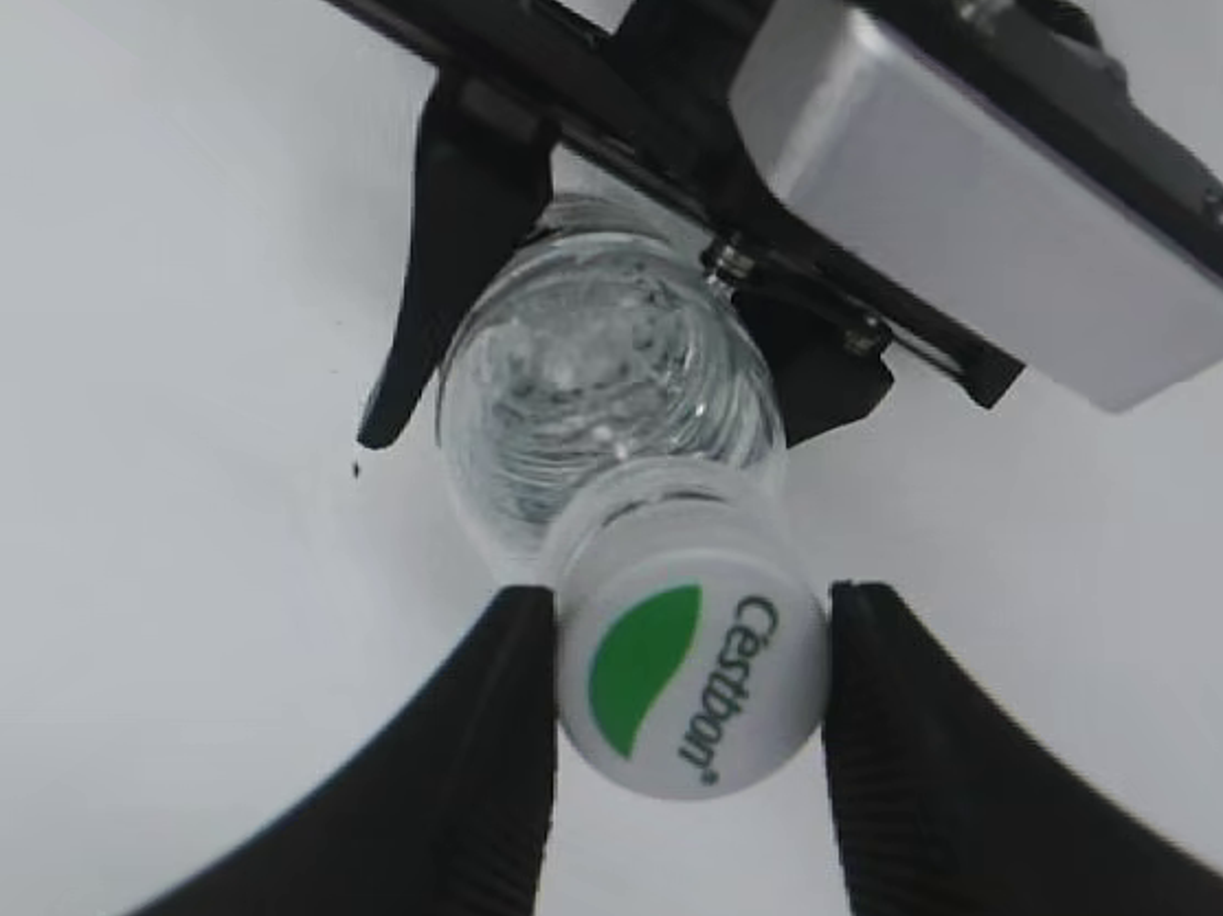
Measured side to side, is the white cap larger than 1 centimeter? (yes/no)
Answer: Yes.
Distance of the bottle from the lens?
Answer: 17.0 centimeters.
